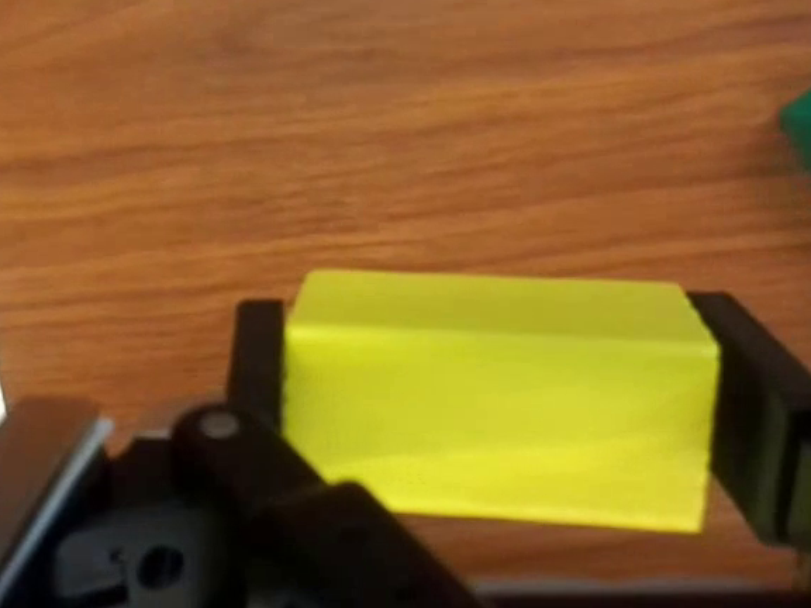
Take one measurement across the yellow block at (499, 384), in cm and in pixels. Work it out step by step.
Real size ≈ 3.8 cm
Opposite edges: (492, 517), (506, 277)
Size in the image = √((506 - 492)² + (517 - 277)²) = 240 px
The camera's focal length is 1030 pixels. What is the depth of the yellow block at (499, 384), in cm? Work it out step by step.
Depth = focal length × real size / size in the image = 1030 × 3.8 / 240 = 16.3 cm
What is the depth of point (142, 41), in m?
0.253
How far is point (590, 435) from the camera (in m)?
0.149
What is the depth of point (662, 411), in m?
0.147
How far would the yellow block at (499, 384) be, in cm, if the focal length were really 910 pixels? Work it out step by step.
Depth = focal length × real size / size in the image = 910 × 3.8 / 240 = 14.4 cm
